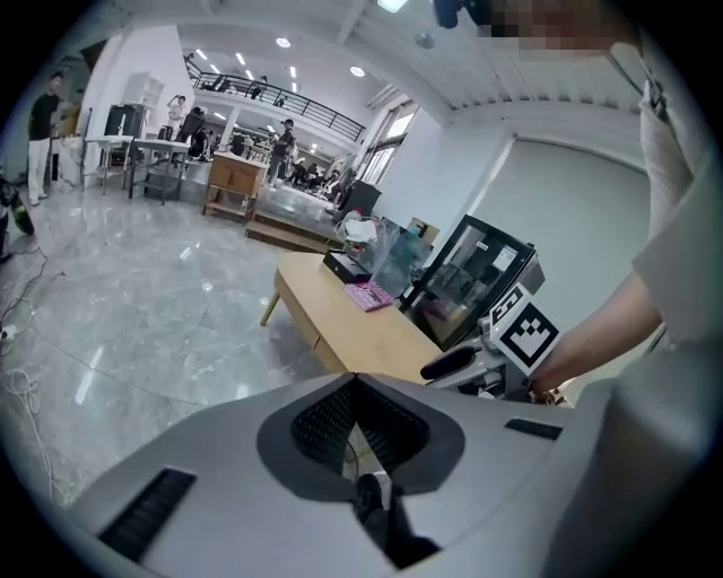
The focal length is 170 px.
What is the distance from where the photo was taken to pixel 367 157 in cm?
551.6

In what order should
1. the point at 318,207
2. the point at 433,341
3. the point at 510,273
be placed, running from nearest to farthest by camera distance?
the point at 510,273 < the point at 433,341 < the point at 318,207

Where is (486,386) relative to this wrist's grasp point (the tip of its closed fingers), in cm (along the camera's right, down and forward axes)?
(14.7, 6.6, 5.1)

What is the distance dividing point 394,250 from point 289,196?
9.667 ft

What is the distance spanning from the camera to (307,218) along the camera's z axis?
8.089 ft

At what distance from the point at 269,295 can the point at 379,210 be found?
9.420ft

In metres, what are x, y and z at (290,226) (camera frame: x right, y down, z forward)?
(-0.887, -0.821, 2.082)

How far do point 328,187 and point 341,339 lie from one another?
6513 millimetres

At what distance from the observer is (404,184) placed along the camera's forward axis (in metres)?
2.689

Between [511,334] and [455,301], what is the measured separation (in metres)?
0.719

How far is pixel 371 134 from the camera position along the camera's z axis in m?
5.327

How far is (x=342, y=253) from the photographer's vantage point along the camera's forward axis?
1.003 metres

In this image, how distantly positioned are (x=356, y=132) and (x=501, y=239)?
26.593 feet

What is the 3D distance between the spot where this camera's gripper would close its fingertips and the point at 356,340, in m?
0.469

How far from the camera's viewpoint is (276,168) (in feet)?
10.445

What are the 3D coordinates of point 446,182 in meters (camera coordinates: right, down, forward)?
(1.160, -1.400, 1.878)

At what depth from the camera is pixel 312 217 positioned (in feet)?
8.498

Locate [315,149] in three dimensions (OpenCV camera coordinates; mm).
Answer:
(-1721, -5634, 5652)

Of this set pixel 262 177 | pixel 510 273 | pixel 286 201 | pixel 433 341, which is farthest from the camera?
pixel 286 201

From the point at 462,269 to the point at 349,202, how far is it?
8.041 ft

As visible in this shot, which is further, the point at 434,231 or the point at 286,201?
the point at 286,201

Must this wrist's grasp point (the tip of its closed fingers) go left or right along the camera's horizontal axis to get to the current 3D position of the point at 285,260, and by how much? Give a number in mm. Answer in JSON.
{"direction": "left", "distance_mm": 356}

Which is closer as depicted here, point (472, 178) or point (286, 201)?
point (472, 178)

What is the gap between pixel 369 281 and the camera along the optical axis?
3.085 ft

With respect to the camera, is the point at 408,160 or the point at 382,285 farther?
the point at 408,160

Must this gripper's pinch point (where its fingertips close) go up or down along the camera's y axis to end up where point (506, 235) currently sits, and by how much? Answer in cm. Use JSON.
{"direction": "up", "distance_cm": 28.7}

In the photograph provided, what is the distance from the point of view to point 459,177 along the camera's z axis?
5.620ft
